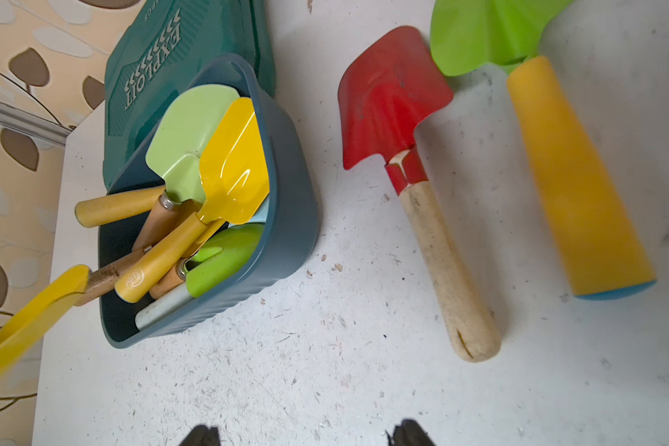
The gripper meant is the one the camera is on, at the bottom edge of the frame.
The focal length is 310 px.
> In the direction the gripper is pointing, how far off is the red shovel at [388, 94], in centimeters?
14.3 cm.
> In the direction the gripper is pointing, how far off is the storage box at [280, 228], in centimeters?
11.2 cm.
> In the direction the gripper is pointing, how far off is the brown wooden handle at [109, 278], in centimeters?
18.2 cm.
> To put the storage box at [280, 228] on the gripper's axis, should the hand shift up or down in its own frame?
Up.
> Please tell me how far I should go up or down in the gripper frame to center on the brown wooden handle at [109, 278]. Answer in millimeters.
Down: 45 mm.
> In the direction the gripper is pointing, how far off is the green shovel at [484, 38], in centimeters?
12.9 cm.
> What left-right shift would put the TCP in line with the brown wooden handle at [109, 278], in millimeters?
Left: 174 mm.
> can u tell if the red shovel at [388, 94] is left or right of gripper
Right.
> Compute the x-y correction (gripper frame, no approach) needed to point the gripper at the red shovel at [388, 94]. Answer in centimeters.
Right: 5.2 cm and up: 9.2 cm.
